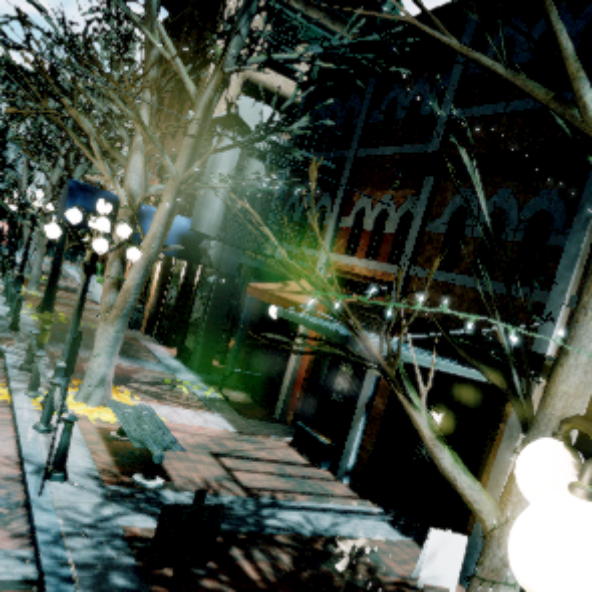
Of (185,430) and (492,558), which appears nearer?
(492,558)

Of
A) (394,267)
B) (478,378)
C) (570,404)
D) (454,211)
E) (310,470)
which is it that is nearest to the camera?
(570,404)

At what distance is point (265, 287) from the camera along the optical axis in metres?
14.0

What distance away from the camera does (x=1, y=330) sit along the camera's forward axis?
58.5ft

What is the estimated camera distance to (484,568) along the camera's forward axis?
11.7 feet

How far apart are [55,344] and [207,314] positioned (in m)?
3.95

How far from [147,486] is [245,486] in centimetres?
167

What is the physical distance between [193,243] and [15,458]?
11.8 meters

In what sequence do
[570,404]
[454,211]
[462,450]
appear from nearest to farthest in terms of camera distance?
1. [570,404]
2. [462,450]
3. [454,211]

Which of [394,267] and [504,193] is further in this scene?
[394,267]

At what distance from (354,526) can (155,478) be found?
300 cm

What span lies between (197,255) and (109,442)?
10.5 m

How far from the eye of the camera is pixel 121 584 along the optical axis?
21.0 feet

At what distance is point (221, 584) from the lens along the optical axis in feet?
22.5

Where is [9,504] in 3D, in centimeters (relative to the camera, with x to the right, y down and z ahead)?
(-331, 252, 803)

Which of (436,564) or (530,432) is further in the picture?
(436,564)

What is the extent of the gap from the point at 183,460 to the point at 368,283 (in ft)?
17.9

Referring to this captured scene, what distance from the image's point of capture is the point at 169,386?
16.5 meters

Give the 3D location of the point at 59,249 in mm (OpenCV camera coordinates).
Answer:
(-7156, -1212, 22279)

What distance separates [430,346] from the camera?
10.9m

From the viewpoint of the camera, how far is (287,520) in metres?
9.14

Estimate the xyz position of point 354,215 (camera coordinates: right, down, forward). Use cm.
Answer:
(145, -177, 1531)

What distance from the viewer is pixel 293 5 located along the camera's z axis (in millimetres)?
24651
